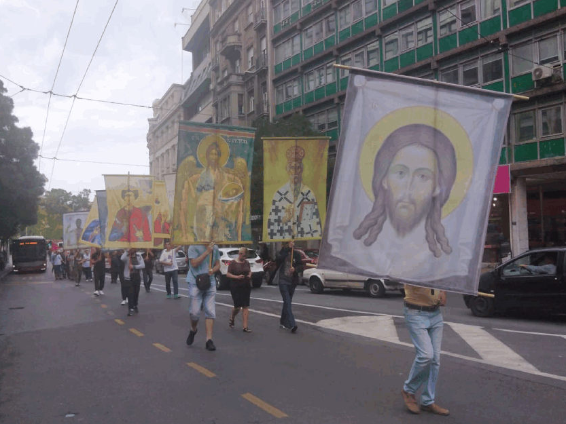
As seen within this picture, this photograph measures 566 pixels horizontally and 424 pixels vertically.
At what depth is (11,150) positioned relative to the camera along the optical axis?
3714 cm

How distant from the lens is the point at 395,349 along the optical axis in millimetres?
9053

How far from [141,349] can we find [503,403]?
5724mm

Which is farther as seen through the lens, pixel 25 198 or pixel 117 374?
pixel 25 198

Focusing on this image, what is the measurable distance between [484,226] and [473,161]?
0.60 m

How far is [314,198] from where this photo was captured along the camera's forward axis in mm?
10343

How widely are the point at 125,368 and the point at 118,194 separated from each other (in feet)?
32.2

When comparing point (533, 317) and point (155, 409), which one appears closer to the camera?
point (155, 409)

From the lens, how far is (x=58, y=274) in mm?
37860

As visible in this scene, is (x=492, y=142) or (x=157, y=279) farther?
(x=157, y=279)

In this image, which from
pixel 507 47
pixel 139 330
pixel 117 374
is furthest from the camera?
pixel 507 47

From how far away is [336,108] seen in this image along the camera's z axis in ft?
116

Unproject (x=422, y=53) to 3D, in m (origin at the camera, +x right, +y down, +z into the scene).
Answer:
(6.76, -7.69, 28.77)

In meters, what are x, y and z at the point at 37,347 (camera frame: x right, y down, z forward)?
(-4.20, 2.32, 10.12)

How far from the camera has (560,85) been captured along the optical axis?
22551mm

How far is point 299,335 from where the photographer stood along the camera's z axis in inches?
416

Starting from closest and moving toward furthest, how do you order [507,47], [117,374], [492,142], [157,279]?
[492,142] < [117,374] < [507,47] < [157,279]

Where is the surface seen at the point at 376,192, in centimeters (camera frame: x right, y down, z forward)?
(85, -18, 540)

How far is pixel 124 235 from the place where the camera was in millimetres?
16567

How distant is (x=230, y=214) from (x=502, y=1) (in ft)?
65.7

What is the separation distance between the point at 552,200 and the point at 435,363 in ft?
73.2

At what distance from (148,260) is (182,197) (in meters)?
11.8

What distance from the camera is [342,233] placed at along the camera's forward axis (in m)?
5.46
